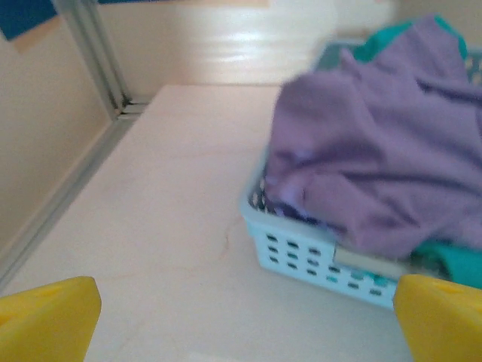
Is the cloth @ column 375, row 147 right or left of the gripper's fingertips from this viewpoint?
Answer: Right
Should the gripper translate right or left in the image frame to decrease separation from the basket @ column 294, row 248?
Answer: Right
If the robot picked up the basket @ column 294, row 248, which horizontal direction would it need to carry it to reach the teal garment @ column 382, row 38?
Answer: Right
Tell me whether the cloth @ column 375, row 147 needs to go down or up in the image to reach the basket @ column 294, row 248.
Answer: Down
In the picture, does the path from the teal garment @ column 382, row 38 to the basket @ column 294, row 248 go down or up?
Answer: Down
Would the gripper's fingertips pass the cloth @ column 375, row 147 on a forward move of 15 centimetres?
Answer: Yes
